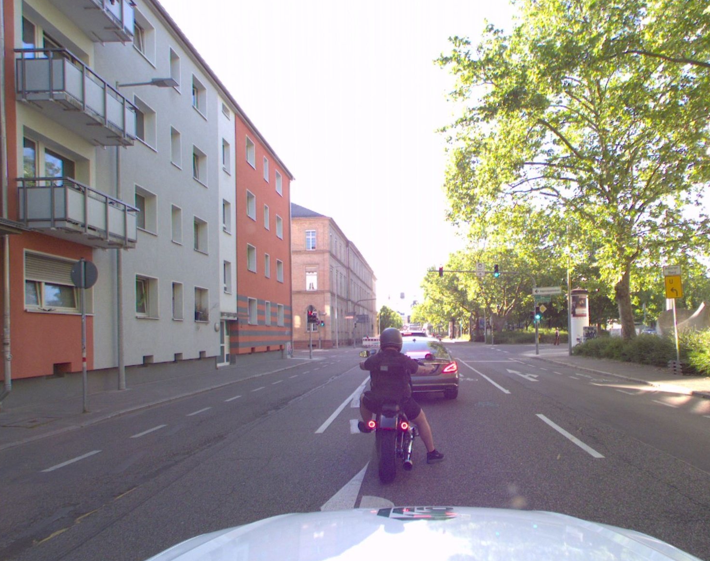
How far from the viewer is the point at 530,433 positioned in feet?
21.4

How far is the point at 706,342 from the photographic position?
13.0 meters

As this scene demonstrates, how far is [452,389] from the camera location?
10.1m

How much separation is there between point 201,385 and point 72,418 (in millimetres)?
5597

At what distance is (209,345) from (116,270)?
629cm

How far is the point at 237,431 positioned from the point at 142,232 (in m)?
10.0

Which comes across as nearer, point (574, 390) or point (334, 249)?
point (574, 390)

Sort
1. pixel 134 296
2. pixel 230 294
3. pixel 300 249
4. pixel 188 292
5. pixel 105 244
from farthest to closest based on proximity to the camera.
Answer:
pixel 300 249
pixel 230 294
pixel 188 292
pixel 134 296
pixel 105 244

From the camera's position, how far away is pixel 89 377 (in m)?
13.1

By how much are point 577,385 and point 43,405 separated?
518 inches

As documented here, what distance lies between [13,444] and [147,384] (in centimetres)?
765

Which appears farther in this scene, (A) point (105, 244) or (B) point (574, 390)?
(A) point (105, 244)

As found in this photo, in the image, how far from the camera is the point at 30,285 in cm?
1199

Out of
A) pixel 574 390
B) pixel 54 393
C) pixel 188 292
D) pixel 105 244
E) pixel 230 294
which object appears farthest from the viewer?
pixel 230 294

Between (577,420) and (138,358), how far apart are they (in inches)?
506

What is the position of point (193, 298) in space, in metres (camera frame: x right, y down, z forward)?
(-6.04, 0.79, 18.74)

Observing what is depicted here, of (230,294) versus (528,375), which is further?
(230,294)

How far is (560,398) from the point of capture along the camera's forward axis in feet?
32.4

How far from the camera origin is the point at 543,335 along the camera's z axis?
4954cm

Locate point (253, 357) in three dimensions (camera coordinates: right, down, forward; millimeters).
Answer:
(-5221, 4138, 25270)

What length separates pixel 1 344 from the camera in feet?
34.1

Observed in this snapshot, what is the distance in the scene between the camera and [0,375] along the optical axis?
10.3 meters

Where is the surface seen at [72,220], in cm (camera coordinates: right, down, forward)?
(-604, -121, 1114)
